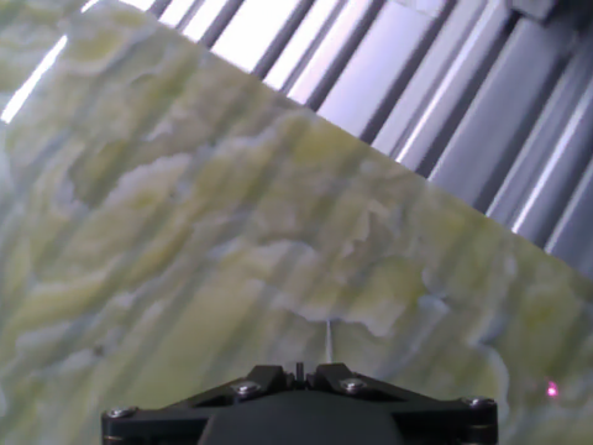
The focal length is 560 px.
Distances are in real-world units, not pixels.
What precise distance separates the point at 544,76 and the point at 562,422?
206mm

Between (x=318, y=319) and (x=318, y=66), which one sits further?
(x=318, y=66)

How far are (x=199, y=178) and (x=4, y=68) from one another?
143 mm

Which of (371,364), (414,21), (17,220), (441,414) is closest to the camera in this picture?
(441,414)

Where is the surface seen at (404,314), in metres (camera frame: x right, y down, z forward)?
(0.062, 0.052, 0.317)

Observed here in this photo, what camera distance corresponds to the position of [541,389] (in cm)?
30.7

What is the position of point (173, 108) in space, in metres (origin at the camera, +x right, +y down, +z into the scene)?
(-0.076, -0.070, 0.345)

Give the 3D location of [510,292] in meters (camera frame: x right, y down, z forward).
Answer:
(0.123, 0.040, 0.318)

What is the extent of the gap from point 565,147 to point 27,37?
1.119ft

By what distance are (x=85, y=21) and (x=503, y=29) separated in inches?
10.48

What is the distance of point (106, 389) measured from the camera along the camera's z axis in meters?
0.311

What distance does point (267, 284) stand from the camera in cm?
32.2

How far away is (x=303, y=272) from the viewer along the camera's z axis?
1.059 ft

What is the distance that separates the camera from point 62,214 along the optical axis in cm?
33.2

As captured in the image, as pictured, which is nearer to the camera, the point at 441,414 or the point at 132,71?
the point at 441,414

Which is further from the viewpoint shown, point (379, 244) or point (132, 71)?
point (132, 71)

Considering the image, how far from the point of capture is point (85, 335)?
0.318 metres

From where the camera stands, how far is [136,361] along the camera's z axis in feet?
1.031

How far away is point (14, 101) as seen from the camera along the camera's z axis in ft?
1.140

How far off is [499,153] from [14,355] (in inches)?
11.96

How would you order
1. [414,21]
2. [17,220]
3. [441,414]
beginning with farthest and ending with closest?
[414,21]
[17,220]
[441,414]

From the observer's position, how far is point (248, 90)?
0.347m

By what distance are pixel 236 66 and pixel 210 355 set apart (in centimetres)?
17.6
